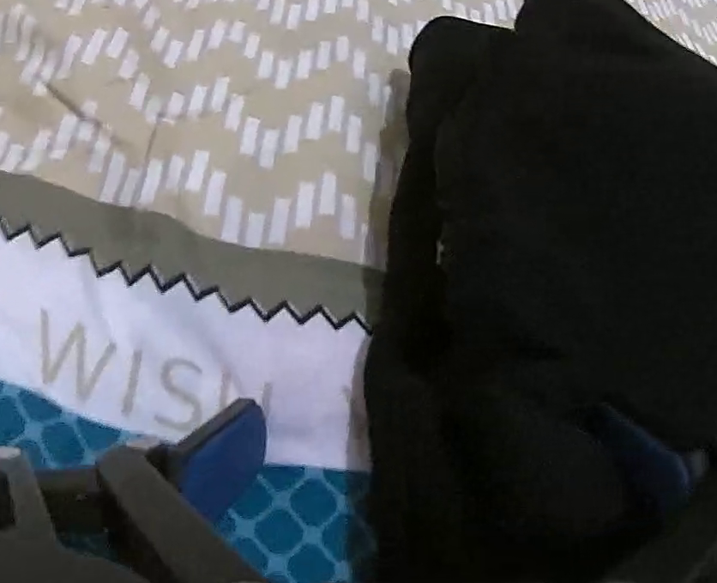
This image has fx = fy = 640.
Question: What's the camera depth reading for the bedspread at (x=76, y=57) (inches)? Tell me briefly.
Answer: 7.1 inches.

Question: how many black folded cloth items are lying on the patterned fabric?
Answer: there is one black folded cloth item.

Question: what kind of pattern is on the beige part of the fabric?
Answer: it has rows of short white bars arranged in zigzags.

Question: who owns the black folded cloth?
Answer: i can't tell who owns it from the photo.

Question: Report the point-to-point distance between the surface at (x=104, y=305) and the spot at (x=659, y=255). [inches] Tell me briefly.
Answer: My estimate is 5.4 inches.

